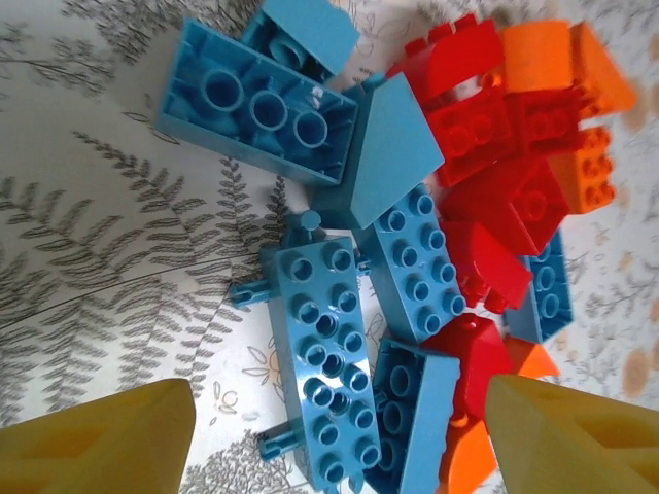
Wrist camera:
the light blue lego seen at (243, 107), width
I need it in mm.
~33 mm.
What's the camera's distance to the lt blue brick seen at (413, 272) (mm)?
~171 mm.
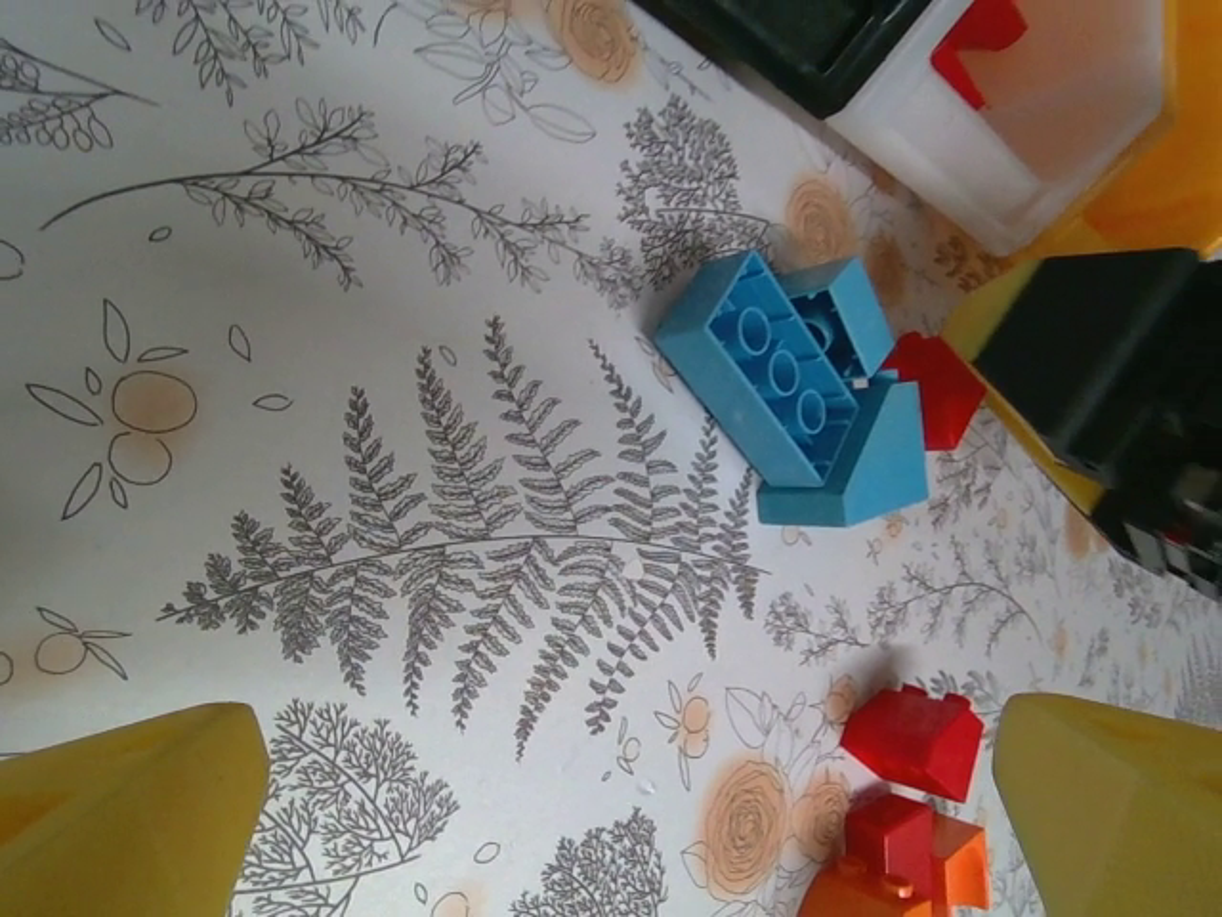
the red lego seen at (919, 740), width
I need it in mm.
~42 mm.
What's the camera's distance to the light blue lego seen at (736, 339) (mm)?
~196 mm.
